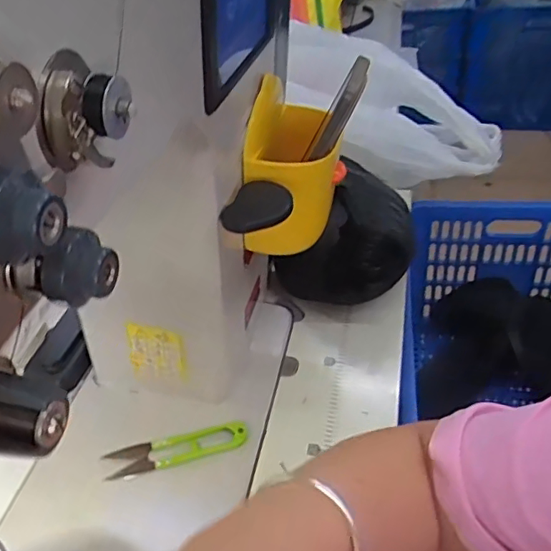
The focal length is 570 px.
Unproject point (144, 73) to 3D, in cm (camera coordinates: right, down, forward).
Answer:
(-8.2, -12.6, 35.6)

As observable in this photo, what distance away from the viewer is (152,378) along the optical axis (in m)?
0.515

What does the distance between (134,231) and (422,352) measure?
0.894m

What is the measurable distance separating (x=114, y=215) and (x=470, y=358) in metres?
0.869

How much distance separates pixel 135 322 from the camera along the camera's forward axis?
0.467 m

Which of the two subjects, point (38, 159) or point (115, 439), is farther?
point (115, 439)

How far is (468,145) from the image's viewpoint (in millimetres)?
776

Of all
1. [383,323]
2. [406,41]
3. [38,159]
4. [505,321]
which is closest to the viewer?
[38,159]

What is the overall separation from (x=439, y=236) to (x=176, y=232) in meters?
0.767

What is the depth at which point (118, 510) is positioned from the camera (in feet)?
1.461

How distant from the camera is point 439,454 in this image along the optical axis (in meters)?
0.327

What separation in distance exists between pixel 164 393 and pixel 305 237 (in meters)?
0.192

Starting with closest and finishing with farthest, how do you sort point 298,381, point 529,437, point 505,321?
point 529,437
point 298,381
point 505,321

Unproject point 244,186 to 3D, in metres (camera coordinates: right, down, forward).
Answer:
(-0.023, -0.067, 0.431)

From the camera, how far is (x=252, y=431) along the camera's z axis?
501 mm

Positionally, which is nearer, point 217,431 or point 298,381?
point 217,431

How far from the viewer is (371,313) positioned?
606 millimetres

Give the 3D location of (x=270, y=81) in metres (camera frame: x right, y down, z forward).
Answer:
(-0.004, -0.155, 0.459)

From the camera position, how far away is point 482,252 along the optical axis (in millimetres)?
1061

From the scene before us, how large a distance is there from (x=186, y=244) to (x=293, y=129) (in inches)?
6.45

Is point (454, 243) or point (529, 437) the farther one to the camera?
point (454, 243)

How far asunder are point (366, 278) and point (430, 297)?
0.643 m

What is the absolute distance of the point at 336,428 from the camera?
20.12 inches
